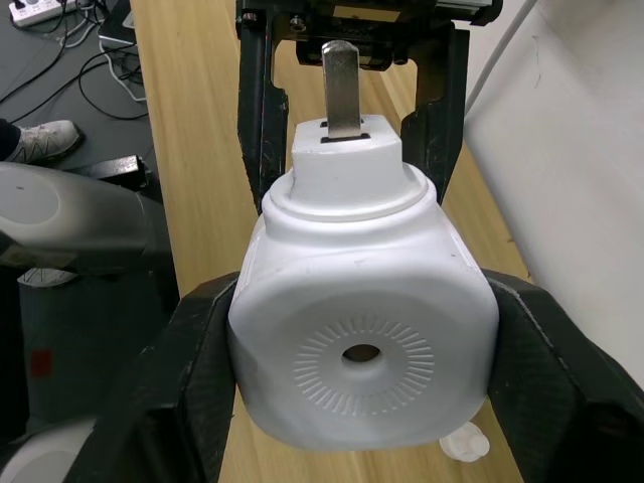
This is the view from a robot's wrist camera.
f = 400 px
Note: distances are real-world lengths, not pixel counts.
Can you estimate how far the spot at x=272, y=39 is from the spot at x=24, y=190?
~285 millimeters
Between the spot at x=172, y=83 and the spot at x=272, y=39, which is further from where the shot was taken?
the spot at x=172, y=83
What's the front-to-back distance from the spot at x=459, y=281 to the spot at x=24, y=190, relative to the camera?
~239 millimeters
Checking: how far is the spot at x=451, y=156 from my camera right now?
~138 millimeters
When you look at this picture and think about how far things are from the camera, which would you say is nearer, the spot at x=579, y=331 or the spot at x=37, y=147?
the spot at x=579, y=331
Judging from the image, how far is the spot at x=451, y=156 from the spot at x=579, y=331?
~86 millimeters
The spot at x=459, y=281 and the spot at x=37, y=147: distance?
~1213 millimeters
